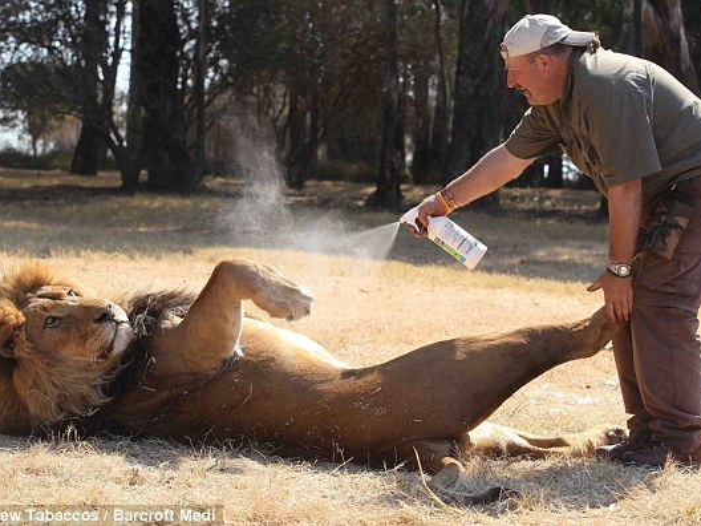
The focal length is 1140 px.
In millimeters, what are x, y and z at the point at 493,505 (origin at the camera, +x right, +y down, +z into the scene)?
(516, 876, 4119)

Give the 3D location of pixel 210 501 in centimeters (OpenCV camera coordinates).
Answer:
(-51, 86, 414)

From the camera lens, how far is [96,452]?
4.84 meters

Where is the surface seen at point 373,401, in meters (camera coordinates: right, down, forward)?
(0.10, 0.58, 4.80)

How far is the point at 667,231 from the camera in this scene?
185 inches

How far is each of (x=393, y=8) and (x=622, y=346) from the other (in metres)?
15.4

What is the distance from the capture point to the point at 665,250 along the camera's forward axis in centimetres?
468

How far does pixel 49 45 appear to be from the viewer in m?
22.3

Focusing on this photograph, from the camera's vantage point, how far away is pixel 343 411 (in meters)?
4.82

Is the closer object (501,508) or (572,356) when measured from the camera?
(501,508)

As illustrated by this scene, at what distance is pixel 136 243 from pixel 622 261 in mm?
9398

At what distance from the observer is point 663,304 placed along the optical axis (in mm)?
4713

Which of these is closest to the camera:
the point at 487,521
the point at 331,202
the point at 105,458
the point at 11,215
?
the point at 487,521

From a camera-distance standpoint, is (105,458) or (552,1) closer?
(105,458)

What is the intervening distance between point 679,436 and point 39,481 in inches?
102

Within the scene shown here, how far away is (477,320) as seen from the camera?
899 centimetres

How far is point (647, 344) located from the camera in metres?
4.75

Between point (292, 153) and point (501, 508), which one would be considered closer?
point (501, 508)

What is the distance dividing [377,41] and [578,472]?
24.8m

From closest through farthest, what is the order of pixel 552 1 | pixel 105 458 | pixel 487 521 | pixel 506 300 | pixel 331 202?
pixel 487 521 < pixel 105 458 < pixel 506 300 < pixel 331 202 < pixel 552 1

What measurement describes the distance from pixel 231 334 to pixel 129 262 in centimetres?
648

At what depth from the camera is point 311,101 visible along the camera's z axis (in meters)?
29.6

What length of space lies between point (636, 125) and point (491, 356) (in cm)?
114
